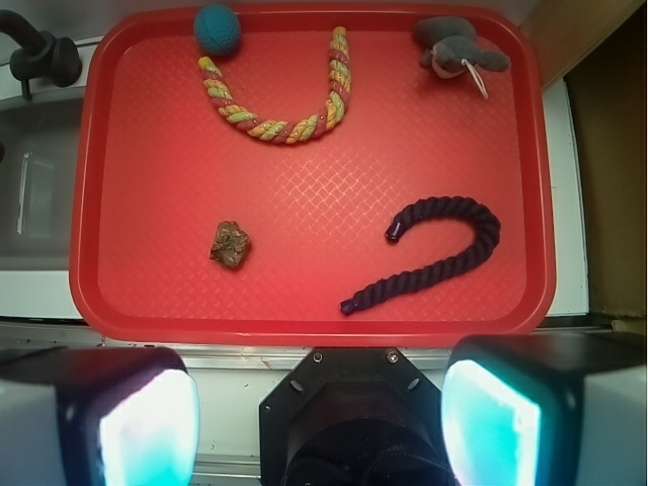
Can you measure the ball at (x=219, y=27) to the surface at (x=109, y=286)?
approx. 25.3 centimeters
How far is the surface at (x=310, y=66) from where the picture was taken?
approx. 30.8 centimeters
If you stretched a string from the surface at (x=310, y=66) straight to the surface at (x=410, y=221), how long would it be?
approx. 17.2 centimeters
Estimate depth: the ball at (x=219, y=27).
approx. 28.8 centimeters
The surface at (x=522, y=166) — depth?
approx. 29.1 centimeters
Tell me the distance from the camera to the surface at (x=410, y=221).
approx. 28.7 centimeters
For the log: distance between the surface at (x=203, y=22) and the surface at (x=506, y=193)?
approx. 31.3 centimeters
